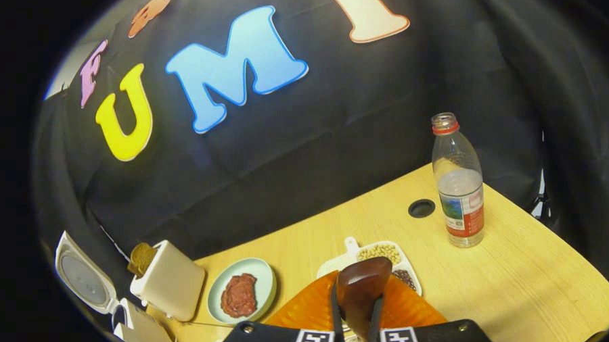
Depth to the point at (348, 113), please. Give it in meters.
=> Somewhere near 0.510 m.
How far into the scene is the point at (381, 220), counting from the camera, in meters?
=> 0.389 m, roughly.
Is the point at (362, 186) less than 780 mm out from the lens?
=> yes
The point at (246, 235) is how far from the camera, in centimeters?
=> About 66.0 cm from the camera.
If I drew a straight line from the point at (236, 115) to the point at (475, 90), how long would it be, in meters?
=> 0.629 m
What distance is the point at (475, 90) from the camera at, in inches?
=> Estimated at 15.7 in.
